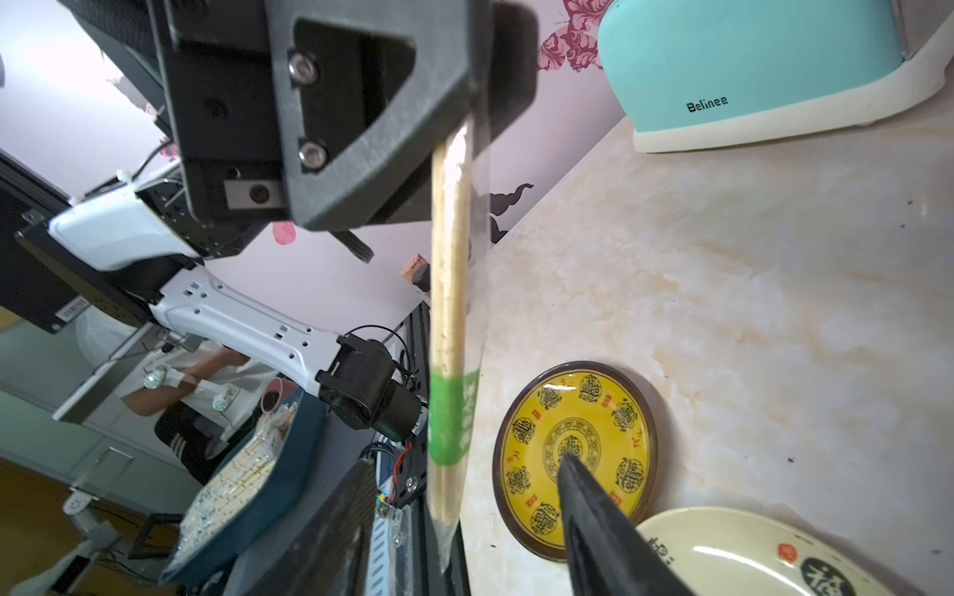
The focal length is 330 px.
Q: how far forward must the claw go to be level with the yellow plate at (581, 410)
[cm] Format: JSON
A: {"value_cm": 16.4}
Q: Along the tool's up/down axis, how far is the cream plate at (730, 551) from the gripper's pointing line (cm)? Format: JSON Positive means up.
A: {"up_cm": -11.5}
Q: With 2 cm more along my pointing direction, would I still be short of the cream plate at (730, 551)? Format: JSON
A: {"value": true}
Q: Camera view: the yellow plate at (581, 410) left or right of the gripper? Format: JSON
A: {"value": "right"}
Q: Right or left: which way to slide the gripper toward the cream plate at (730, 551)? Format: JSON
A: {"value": "right"}
